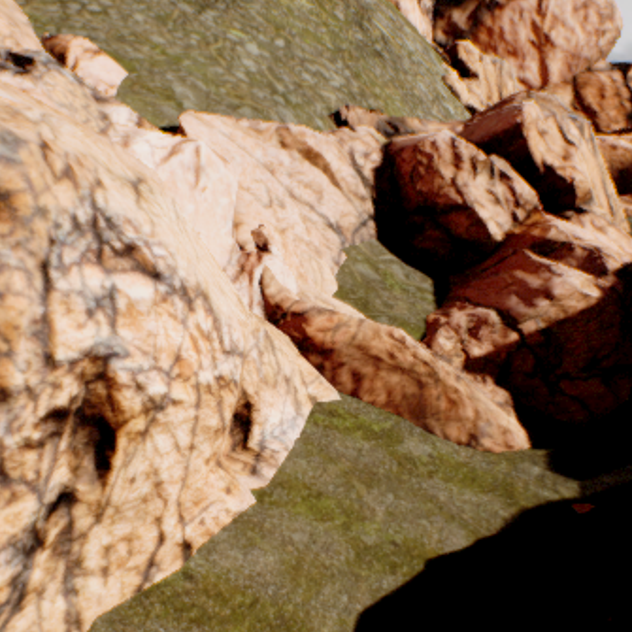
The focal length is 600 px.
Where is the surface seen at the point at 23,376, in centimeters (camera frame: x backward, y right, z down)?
(-726, -354, 77)

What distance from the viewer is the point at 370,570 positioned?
11.2 metres

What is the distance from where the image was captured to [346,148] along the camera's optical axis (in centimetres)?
2602

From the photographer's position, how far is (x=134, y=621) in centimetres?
915

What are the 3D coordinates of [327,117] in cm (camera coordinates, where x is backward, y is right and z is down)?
(-3053, 53, -923)

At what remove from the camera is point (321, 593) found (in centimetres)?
1044

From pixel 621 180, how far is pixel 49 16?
3527 cm

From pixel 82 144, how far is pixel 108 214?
5.44ft

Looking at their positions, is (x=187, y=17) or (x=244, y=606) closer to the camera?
(x=244, y=606)

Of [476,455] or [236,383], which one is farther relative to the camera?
[476,455]

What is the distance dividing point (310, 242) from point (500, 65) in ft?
143

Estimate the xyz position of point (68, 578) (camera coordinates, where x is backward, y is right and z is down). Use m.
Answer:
(-8.39, -3.63, 3.86)

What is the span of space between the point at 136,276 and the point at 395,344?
9121mm

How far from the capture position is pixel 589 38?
6954 centimetres

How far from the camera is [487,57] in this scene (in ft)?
187

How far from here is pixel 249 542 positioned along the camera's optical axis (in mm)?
10974

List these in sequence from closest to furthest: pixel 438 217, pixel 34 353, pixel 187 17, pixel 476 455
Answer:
pixel 34 353 → pixel 476 455 → pixel 438 217 → pixel 187 17

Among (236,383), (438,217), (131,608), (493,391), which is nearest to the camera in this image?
(131,608)

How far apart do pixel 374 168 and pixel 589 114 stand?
168 feet

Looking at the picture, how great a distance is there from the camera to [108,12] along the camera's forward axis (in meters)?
28.2

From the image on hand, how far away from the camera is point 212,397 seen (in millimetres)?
10147

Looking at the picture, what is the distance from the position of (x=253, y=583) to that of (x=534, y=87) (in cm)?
7007

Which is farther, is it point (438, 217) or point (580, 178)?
point (580, 178)
